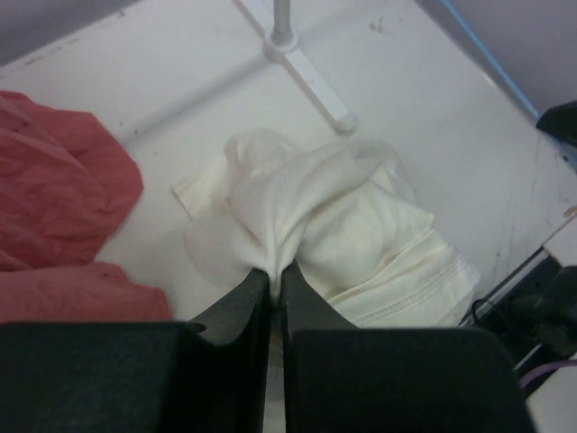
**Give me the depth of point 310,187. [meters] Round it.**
0.15 meters

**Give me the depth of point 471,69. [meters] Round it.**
0.60 meters

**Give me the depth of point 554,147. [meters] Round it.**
0.57 meters

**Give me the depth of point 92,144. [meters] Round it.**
0.48 meters

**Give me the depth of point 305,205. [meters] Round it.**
0.15 meters

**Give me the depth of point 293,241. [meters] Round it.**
0.14 meters

